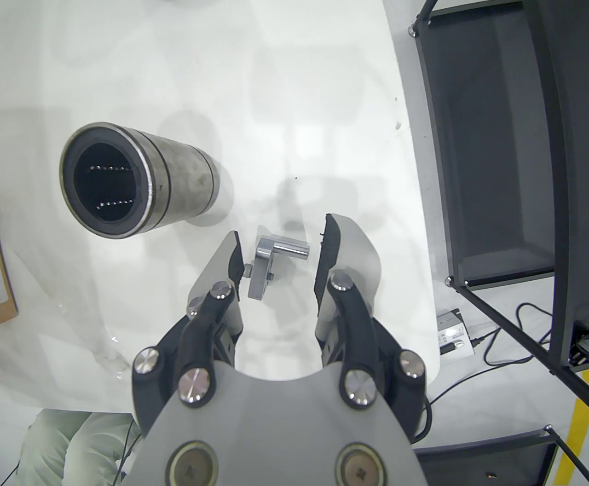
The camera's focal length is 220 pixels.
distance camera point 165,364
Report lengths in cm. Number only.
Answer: 7
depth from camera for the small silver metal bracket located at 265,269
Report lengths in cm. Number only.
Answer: 14
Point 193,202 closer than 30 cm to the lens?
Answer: yes
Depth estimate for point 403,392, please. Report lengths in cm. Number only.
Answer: 6
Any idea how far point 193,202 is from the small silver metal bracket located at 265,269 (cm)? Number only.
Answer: 6
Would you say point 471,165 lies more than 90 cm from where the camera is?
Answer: no
